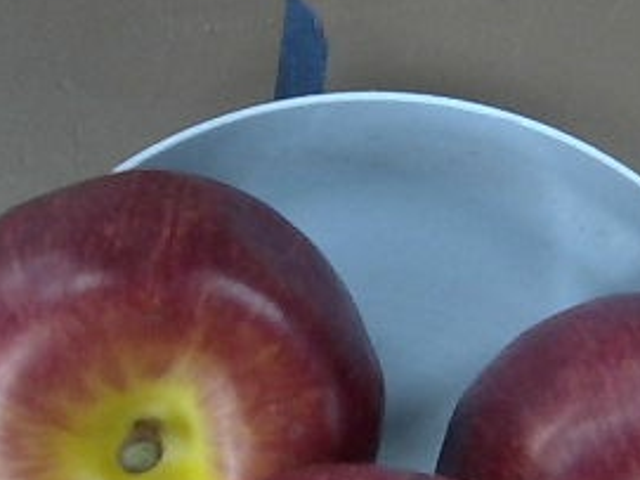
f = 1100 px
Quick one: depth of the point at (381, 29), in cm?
23cm

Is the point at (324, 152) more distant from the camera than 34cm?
no

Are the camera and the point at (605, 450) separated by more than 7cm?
yes

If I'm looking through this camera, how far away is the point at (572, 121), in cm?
23cm

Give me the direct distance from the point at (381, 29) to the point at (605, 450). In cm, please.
10cm

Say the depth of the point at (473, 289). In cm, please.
23cm

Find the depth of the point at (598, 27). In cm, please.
23cm

